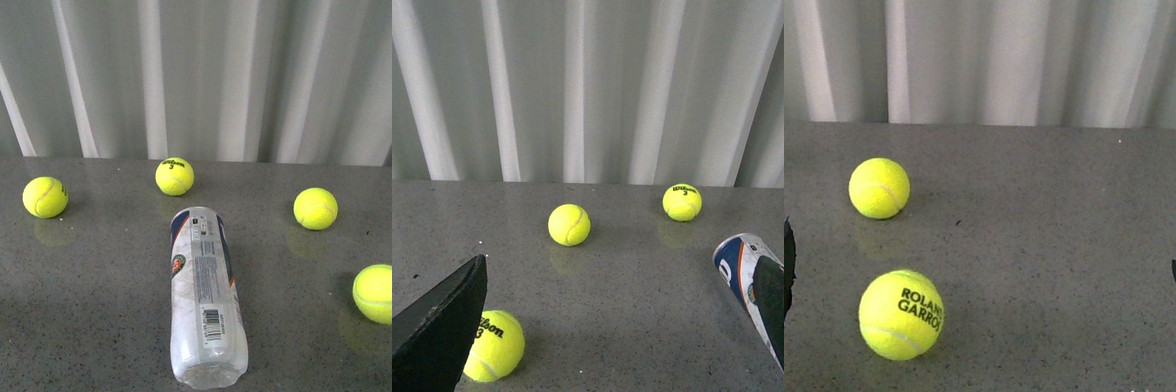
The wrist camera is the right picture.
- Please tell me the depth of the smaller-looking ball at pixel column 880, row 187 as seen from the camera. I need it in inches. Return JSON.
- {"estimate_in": 19.3}
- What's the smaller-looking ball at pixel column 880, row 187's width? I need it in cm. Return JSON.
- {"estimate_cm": 6.8}
